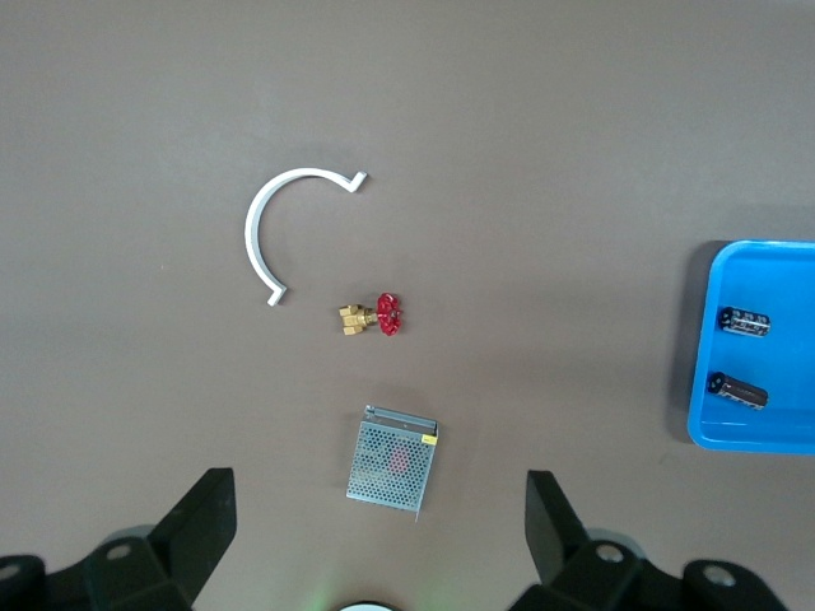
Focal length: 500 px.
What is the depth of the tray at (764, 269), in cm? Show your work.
Physical size ≈ 26.4 cm
Opposite edges: (750, 241), (750, 451)
Apparent size = 451 - 241 = 210 px
Distance = focal length · physical size / apparent size = 500 · 26.4 / 210 = 62.9 cm
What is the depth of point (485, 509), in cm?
67.9
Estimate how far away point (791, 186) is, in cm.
58.6
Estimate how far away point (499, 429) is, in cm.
65.7
